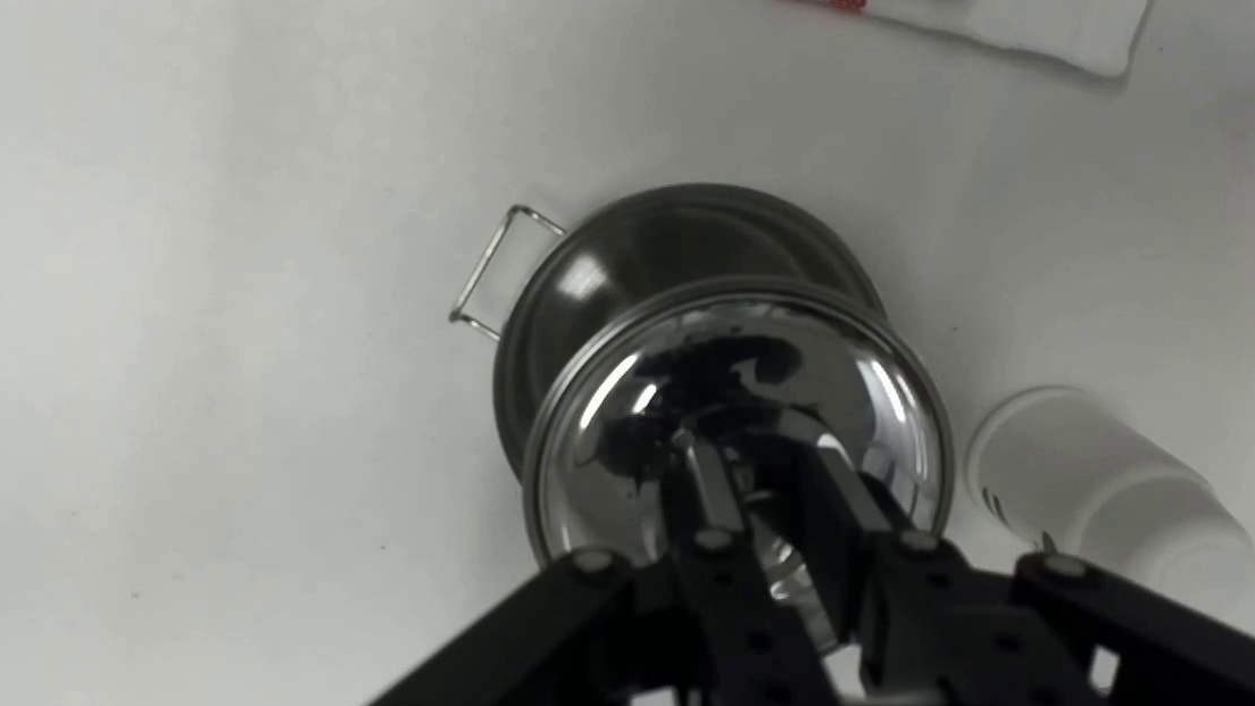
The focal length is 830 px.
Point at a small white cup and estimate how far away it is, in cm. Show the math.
Location: (1103, 489)
Edges: (987, 416), (1240, 601)
Apparent span = sqrt((1240 - 987)^2 + (601 - 416)^2) = 313 px
True span: about 7.9 cm
Distance from the camera = focal length * true span / apparent span = 830 * 7.9 / 313 = 20.9 cm
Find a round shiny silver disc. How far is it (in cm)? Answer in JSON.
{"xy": [586, 476], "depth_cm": 17.7}
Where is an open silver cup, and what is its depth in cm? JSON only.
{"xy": [664, 243], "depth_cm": 21.0}
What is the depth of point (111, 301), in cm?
22.8
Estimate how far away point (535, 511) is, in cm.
18.0
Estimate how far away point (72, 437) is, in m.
0.24
